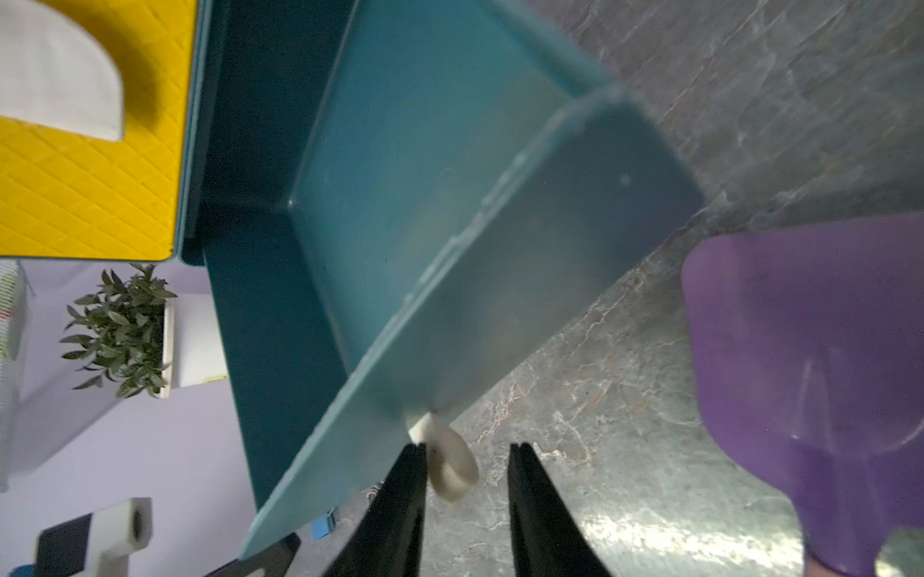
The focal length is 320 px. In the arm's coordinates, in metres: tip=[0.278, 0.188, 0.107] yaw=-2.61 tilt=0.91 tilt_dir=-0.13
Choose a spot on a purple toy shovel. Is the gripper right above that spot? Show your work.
Purple toy shovel: at (806, 299)
Going straight down, the gripper lands at: (465, 465)
Offset right in the picture ≈ 0.071 m
Offset up in the picture ≈ 0.046 m
Picture right, in the arm's axes = (cos(yaw), sin(yaw)) = (cos(-2.61), sin(-2.61)) = (-0.862, -0.507)
Picture up, in the arm's axes = (-sin(yaw), cos(yaw)) = (0.507, -0.862)
Move = offset right × picture right + offset up × picture up = 0.071 × (-0.862, -0.507) + 0.046 × (0.507, -0.862) = (-0.038, -0.076) m
Target = tip + move = (0.278, 0.188) + (-0.038, -0.076) = (0.240, 0.112) m
Length of the move = √((-0.038)² + (-0.076)²) = 0.085 m
Lined up (within 0.02 m)? 0.085 ≥ 0.02, so no
